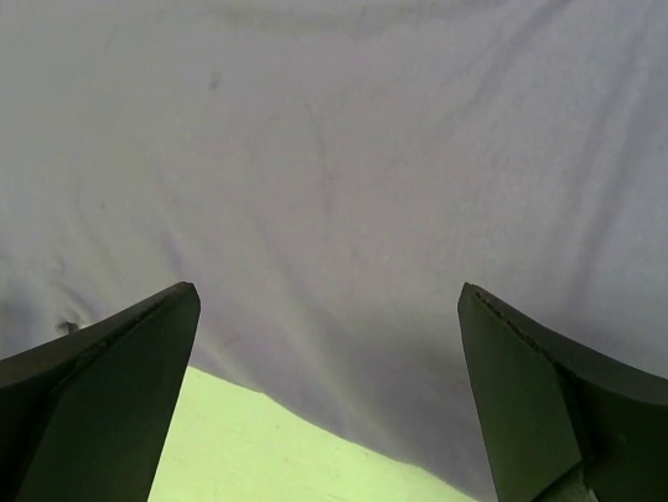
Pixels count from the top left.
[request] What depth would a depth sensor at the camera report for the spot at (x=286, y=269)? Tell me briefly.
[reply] Approximately 29.2 cm.
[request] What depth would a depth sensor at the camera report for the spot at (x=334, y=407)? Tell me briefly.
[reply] Approximately 28.4 cm.
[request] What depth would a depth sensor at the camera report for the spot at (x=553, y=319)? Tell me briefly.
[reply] Approximately 23.1 cm.
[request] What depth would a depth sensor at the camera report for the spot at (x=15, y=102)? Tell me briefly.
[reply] Approximately 39.2 cm.
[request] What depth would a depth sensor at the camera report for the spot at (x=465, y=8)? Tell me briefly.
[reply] Approximately 24.0 cm.
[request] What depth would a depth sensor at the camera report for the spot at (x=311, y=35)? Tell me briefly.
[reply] Approximately 27.7 cm.
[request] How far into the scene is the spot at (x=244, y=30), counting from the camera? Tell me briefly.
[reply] I'd estimate 29.6 cm.
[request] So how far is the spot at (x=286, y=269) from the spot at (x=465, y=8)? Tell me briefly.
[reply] Somewhere around 17.2 cm.
